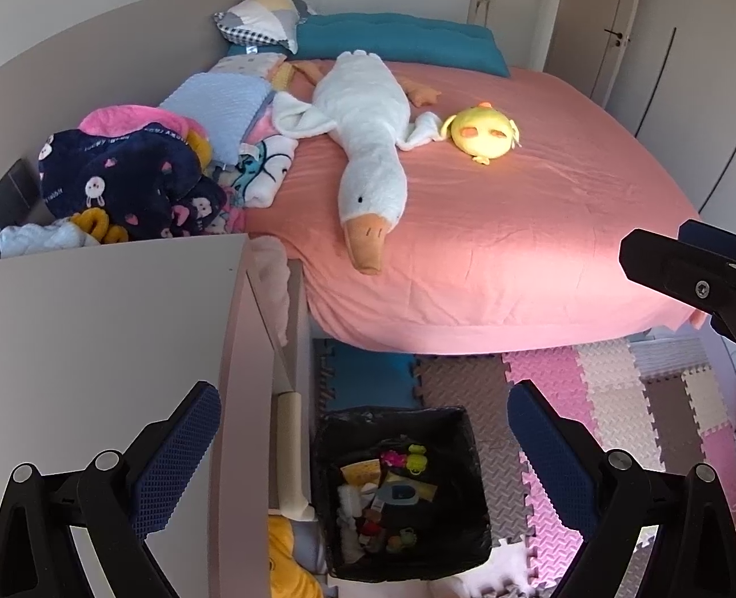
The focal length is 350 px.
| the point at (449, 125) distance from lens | 92 centimetres |
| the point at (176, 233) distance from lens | 46 centimetres |
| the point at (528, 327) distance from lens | 92 centimetres |
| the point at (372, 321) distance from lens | 84 centimetres |
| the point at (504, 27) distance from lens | 286 centimetres |
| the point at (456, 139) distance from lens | 90 centimetres |
